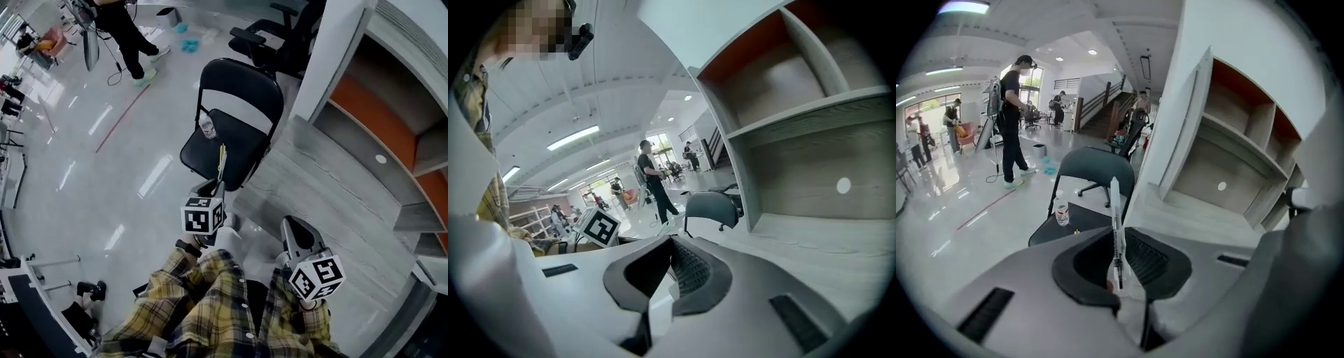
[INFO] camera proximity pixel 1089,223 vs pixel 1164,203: pixel 1164,203
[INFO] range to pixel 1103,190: 58.2 in
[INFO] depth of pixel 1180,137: 13.6 in
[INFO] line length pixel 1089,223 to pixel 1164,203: 17.9 in
